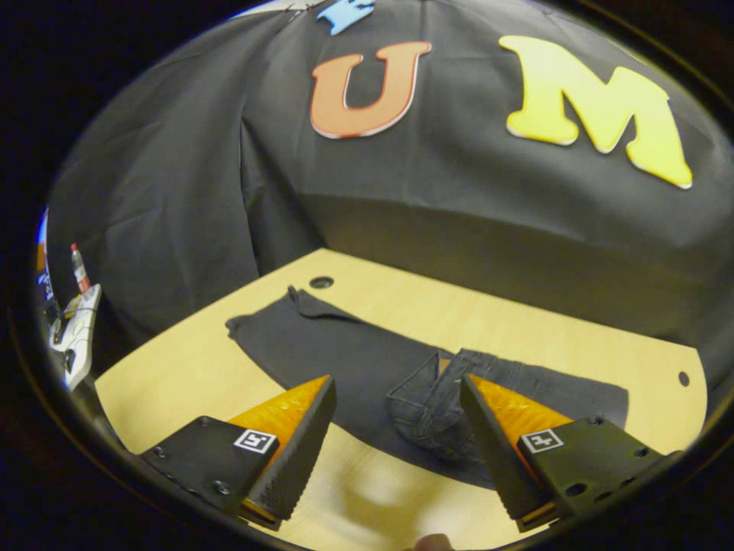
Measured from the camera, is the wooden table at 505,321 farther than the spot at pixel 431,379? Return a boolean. True
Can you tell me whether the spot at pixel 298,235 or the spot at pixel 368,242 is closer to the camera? spot at pixel 368,242
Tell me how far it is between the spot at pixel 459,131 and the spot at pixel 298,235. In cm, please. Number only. 50.1
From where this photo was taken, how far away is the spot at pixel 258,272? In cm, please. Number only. 78.8
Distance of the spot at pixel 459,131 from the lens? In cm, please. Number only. 32.6
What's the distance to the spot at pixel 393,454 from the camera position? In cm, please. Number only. 18.9
